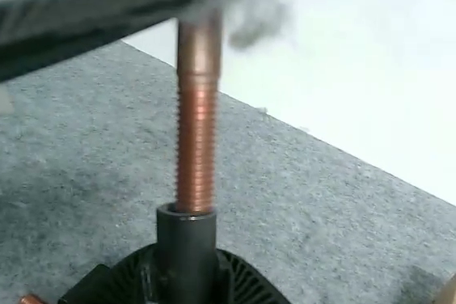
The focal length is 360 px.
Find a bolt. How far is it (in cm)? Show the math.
Location: (197, 129)
Opposite edges: (179, 110), (215, 111)
Span in the image = √((215 − 179)² + (111 − 110)²) = 36 px
True span ≈ 1.2 cm
Depth = focal length × true span ÷ span in the image = 360 × 1.2 ÷ 36 = 12.0 cm
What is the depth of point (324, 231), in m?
0.33
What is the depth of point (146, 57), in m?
0.57
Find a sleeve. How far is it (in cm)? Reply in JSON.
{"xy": [185, 271], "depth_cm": 11.2}
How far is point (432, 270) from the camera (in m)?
0.31
